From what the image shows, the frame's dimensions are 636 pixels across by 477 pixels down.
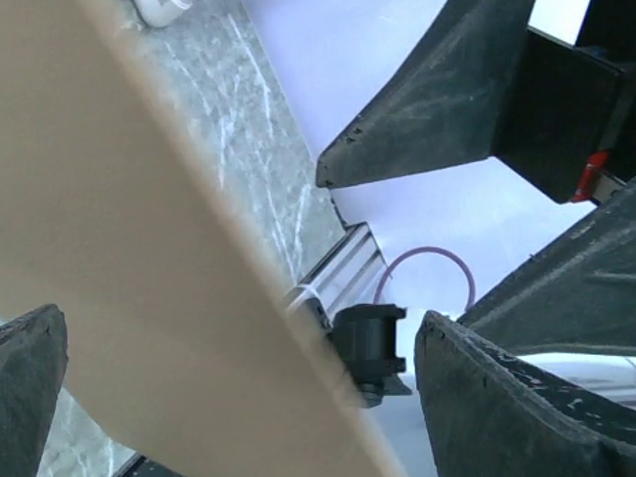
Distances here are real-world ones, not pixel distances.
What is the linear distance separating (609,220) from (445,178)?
2.118 ft

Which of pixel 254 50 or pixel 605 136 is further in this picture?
pixel 254 50

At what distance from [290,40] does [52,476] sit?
1.944ft

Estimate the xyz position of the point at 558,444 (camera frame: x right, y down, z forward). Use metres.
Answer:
(0.031, 0.027, 0.079)

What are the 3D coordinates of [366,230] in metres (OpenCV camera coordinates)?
(0.065, -0.011, 0.846)

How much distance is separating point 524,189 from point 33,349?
69.2 cm

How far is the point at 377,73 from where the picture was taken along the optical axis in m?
0.750

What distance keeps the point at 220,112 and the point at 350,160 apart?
45.8 centimetres

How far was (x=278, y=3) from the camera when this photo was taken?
0.763 metres

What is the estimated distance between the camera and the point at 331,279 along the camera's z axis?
74.6cm

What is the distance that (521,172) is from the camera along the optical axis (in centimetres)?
23.1

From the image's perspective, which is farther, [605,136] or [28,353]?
[605,136]

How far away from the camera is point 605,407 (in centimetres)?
9.0

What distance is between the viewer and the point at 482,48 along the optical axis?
20.7cm

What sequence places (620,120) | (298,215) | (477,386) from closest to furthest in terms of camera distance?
(477,386), (620,120), (298,215)

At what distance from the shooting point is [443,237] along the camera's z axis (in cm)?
80.9

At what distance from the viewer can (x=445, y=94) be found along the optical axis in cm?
21.1

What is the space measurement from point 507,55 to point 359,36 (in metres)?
0.558

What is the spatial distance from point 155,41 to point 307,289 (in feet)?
1.035

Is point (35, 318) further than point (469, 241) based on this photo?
No

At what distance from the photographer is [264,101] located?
0.715 meters

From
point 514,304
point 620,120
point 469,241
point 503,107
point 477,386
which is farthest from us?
point 469,241

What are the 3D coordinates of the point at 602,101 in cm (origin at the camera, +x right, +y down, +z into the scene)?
(8.8, -4.3, 19.3)
